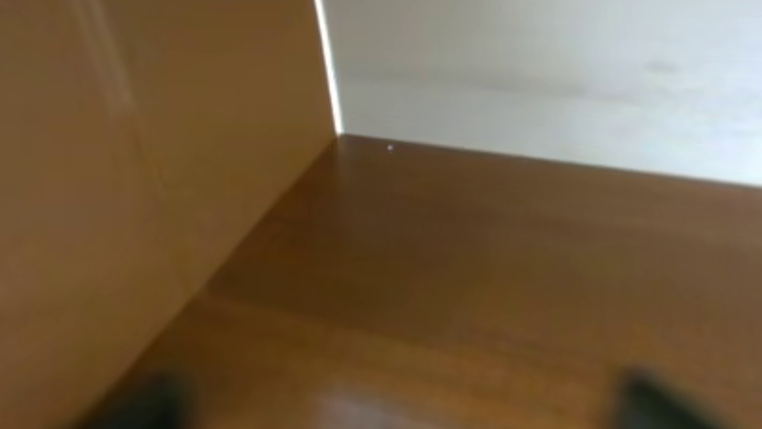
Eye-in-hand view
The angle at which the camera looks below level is 36°.
